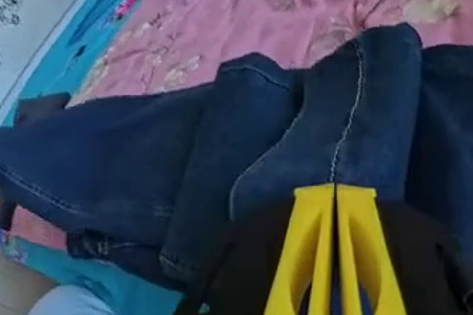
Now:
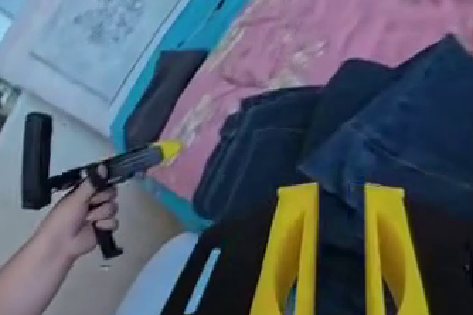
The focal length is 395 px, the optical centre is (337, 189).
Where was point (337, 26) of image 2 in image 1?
[211, 41]
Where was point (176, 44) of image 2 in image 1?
[36, 93]
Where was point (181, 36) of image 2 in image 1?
[41, 85]
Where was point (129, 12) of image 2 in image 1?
out of view
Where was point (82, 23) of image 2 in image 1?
out of view
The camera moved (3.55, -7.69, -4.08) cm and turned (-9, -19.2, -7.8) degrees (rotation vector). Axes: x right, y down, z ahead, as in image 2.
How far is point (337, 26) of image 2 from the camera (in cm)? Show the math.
Same point in image 1: (211, 41)
Lens distortion: too large to triangulate
Estimated depth ≈ 61.2 cm
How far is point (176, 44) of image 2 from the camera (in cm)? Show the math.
Same point in image 1: (36, 93)
Lens distortion: too large to triangulate
Estimated depth ≈ 124.8 cm
